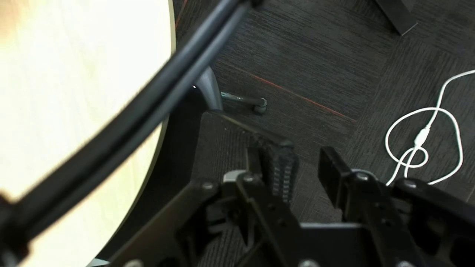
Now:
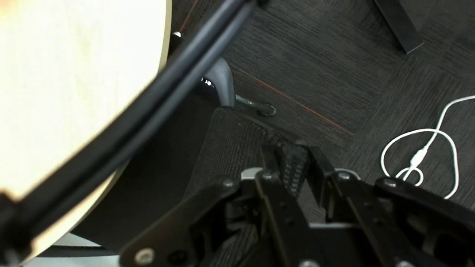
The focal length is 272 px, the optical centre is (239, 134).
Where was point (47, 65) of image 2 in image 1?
[55, 91]
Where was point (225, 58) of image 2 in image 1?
[219, 58]
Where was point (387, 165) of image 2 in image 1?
[391, 147]
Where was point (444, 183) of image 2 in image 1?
[449, 158]
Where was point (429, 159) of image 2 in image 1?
[432, 137]
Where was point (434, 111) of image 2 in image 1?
[433, 90]
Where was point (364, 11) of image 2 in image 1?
out of view
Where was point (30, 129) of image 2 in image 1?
[45, 158]
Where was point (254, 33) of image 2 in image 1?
[247, 30]
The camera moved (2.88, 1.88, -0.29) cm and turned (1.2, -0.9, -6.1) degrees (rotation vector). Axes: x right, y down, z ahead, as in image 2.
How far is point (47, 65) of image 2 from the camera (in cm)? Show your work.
Match in image 1: (55, 91)
Lens distortion: small
With the camera's turn undone = (55, 91) rotated by (-1.2, 0.9, 6.1) degrees = (67, 78)
Shift in x = 67 - 47 = 20 px
Pixels from centre = 67 - 239 = -172 px
Depth = (focal length * move right - pixels from centre * move ahead) / shift = (272 * 2.88 - (-172) * (-0.29)) / 20 = (783.36 - 49.88) / 20 = 733.48 / 20 = 36.7 cm
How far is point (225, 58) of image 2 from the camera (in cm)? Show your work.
Match in image 1: (219, 58)
Lens distortion: small
With the camera's turn undone = (219, 58) rotated by (-1.2, 0.9, 6.1) degrees = (231, 63)
Shift in x = 231 - 225 = 6 px, too small to triangulate
Estimated depth: about 106.7 cm
